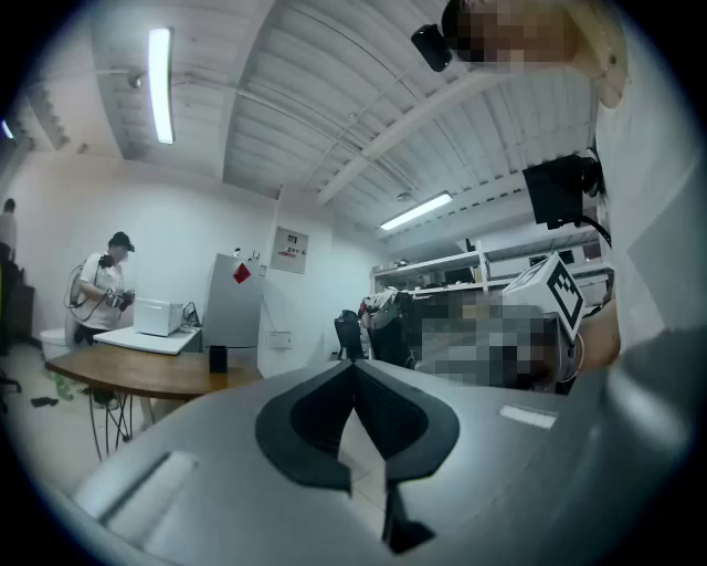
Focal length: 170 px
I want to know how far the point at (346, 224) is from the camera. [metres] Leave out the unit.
3.21
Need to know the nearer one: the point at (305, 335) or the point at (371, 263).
point at (305, 335)
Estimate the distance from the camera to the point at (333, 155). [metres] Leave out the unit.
1.82
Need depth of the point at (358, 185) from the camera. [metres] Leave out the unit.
2.35
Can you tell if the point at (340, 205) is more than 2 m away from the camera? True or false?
true
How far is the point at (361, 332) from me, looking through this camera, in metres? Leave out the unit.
2.10
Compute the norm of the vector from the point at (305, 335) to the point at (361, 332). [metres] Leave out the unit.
0.77
